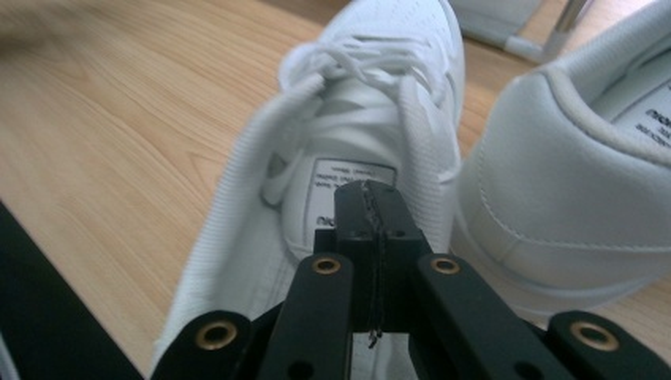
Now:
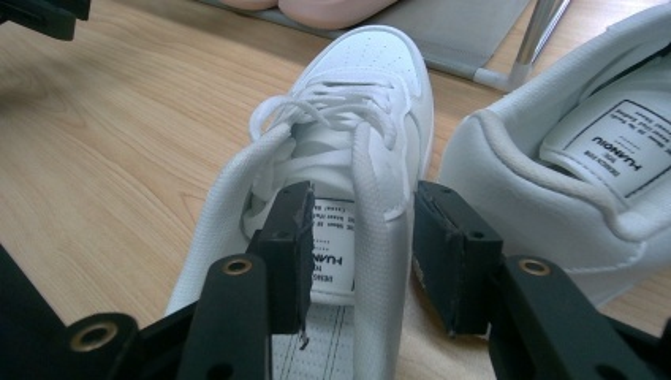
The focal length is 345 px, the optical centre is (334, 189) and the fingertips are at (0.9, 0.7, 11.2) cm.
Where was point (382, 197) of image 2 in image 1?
[437, 155]
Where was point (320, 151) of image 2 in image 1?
[351, 109]
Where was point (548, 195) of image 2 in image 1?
[628, 162]
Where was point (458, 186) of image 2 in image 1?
[510, 151]
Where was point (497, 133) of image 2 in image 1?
[568, 91]
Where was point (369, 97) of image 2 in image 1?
[407, 52]
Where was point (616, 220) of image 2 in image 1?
out of view
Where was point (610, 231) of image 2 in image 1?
out of view
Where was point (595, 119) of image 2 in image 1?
[649, 91]
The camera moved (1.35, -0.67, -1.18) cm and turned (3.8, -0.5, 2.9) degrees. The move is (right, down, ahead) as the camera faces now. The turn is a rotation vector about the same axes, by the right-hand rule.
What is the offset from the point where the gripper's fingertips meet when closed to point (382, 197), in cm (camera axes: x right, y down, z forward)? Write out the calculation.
Match in image 1: (437, 155)
Lens distortion: small
Without the rotation = (437, 155) rotated by (-3.8, 0.5, -2.9) degrees = (439, 173)
Parallax in x = 439 - 382 = 57 px
Pixels from centre = 439 - 334 = 105 px
Depth = (focal length * move right - pixels from centre * move ahead) / parallax = (345 * 1.35 - 105 * (-1.18)) / 57 = (465.75 - (-123.9)) / 57 = 589.65 / 57 = 10.3 cm
Right of the camera = (x - centre x) * depth / focal length = (382 - 334) * 10.3 / 345 = 1.4 cm
Down from the camera = (y - centre y) * depth / focal length = (197 - 189) * 10.3 / 345 = 0.2 cm
From the fingertips = (right, down, depth) - fingertips = (1.4, 0.2, 10.3) - (0.9, 0.7, 11.2) = (0.5, -0.5, -0.9) cm
Is that point where the fingertips would close? yes
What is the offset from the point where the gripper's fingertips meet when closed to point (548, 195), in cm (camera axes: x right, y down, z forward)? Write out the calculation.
Match in image 1: (628, 162)
Lens distortion: small
Without the rotation = (628, 162) rotated by (-3.8, 0.5, -2.9) degrees = (631, 170)
Parallax in x = 631 - 548 = 83 px
Pixels from centre = 631 - 334 = 297 px
Depth = (focal length * move right - pixels from centre * move ahead) / parallax = (345 * 1.35 - 297 * (-1.18)) / 83 = (465.75 - (-350.46)) / 83 = 816.21 / 83 = 9.8 cm
Right of the camera = (x - centre x) * depth / focal length = (548 - 334) * 9.8 / 345 = 6.1 cm
Down from the camera = (y - centre y) * depth / focal length = (195 - 189) * 9.8 / 345 = 0.2 cm
From the fingertips = (right, down, depth) - fingertips = (6.1, 0.2, 9.8) - (0.9, 0.7, 11.2) = (5.2, -0.5, -1.4) cm
Is that point where the fingertips would close? no
